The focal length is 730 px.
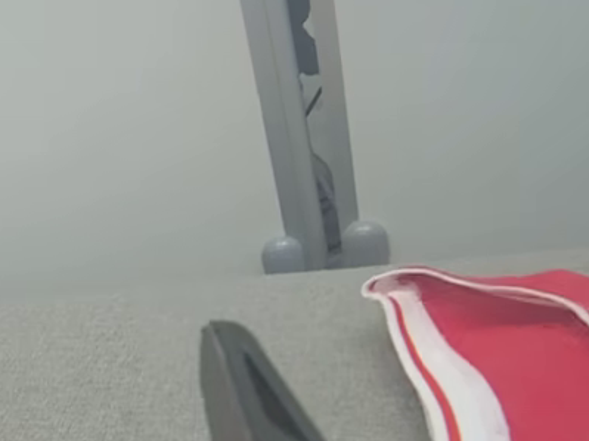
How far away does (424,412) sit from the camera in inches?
11.16

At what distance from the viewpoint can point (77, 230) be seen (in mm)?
726

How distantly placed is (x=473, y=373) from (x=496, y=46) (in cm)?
40.4

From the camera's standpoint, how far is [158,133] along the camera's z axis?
26.50 inches

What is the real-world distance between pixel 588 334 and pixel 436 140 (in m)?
0.40

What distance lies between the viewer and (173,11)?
0.62m

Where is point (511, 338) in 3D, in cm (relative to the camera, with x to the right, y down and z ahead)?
(7.7, 4.5, 31.6)

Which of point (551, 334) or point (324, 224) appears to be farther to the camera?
point (324, 224)

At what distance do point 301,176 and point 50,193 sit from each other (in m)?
0.24

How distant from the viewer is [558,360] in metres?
0.30

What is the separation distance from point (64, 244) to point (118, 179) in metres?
0.10

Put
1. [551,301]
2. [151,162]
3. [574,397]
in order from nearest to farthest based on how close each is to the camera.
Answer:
[574,397]
[551,301]
[151,162]

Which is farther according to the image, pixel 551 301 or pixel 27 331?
pixel 27 331

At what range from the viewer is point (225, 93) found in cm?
65.6

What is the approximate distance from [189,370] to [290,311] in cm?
6.6

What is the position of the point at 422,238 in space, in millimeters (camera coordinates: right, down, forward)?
(109, 16, 733)

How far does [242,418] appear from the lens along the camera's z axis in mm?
91

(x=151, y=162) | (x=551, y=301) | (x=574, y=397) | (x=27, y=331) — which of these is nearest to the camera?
(x=574, y=397)

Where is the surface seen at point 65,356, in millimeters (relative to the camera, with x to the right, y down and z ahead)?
(-119, 74, 381)

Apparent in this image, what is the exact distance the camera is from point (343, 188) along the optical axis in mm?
709

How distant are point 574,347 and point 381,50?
15.38 inches

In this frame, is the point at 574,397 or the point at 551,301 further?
the point at 551,301

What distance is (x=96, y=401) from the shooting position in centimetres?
33.7
